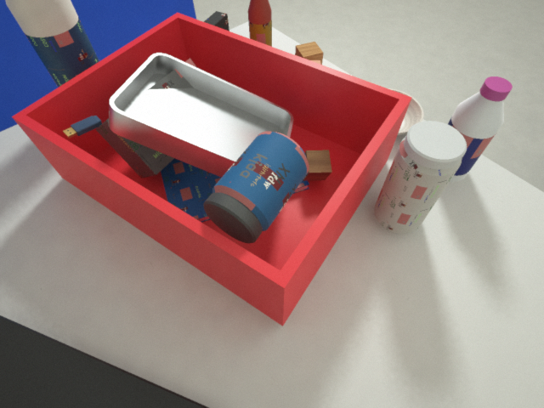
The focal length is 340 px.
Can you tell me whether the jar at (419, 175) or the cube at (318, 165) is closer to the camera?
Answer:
That's the jar.
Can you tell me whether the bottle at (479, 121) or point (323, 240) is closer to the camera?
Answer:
That's point (323, 240).
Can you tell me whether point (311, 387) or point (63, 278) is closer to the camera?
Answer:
That's point (311, 387).
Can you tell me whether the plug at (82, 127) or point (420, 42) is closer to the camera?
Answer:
That's the plug at (82, 127).
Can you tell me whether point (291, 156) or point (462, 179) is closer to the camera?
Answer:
That's point (291, 156).
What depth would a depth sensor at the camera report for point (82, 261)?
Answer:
445 mm, roughly.
